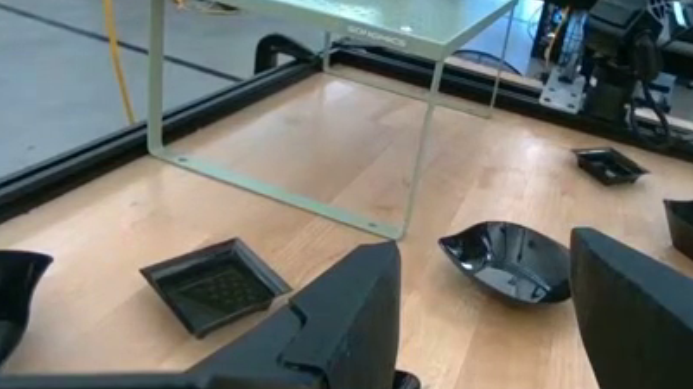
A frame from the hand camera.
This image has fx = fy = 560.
Input: I'm curious how wide the small square plate at pixel (218, 284) is.
Output: Probably around 0.058 metres.
Input: Tell me the distance from the camera to the small square plate at pixel (218, 284).
Output: Maybe 0.326 metres.
